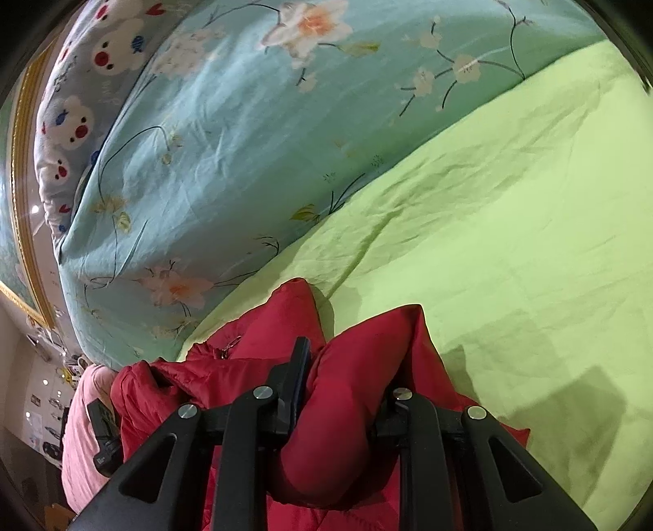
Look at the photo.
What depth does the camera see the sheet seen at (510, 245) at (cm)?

12.2 centimeters.

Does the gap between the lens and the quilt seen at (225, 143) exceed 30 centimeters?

No.

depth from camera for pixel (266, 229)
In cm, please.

23.0 centimeters.

